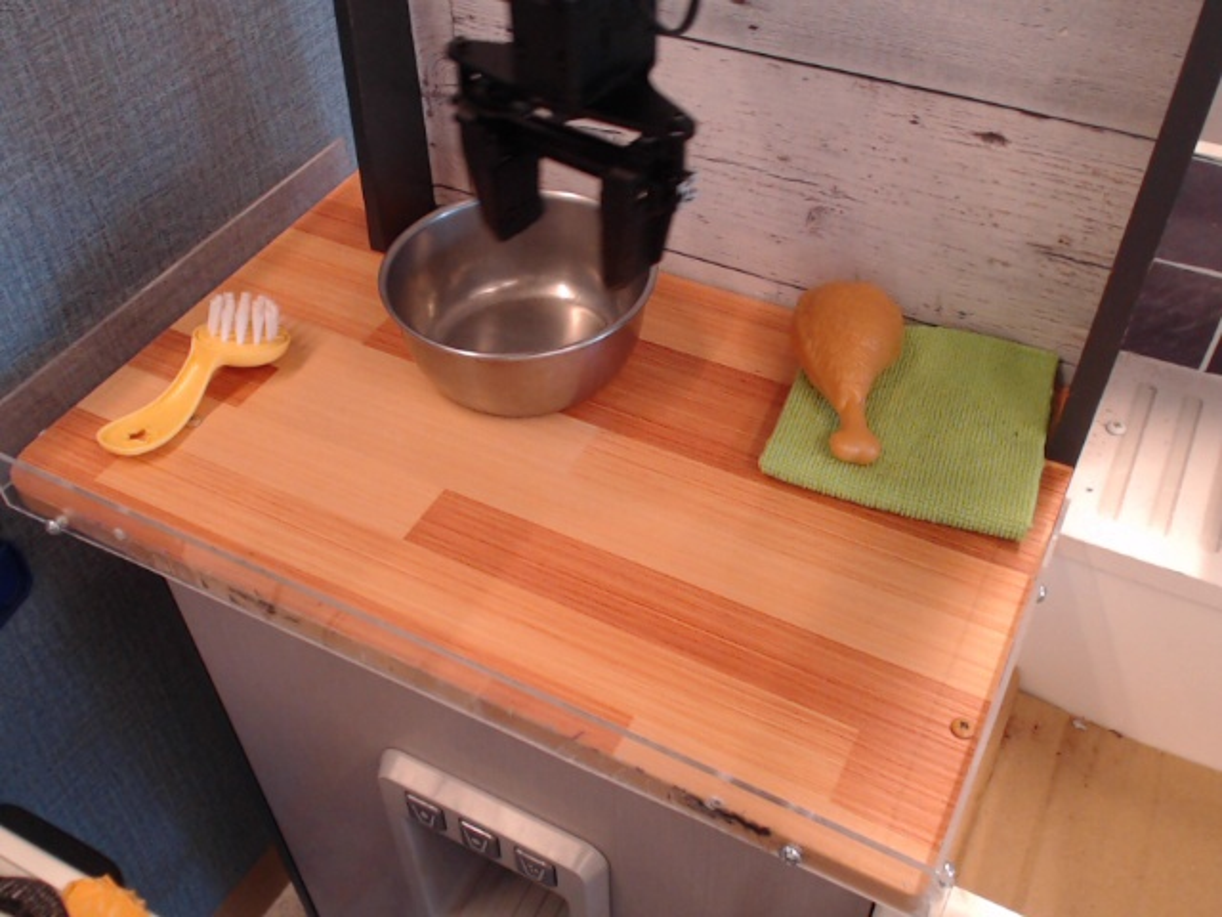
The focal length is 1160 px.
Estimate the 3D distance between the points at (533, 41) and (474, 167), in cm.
6.2
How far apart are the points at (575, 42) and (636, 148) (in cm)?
3.8
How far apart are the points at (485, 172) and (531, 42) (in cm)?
5.9
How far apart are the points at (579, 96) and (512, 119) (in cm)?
4.2
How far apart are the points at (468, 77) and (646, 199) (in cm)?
8.4
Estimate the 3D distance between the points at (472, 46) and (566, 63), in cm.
5.8
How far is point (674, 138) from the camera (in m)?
0.363
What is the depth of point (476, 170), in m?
0.419
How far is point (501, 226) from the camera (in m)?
0.435
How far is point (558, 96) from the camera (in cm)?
37.5
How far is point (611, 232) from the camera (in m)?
0.393
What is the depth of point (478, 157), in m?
0.414
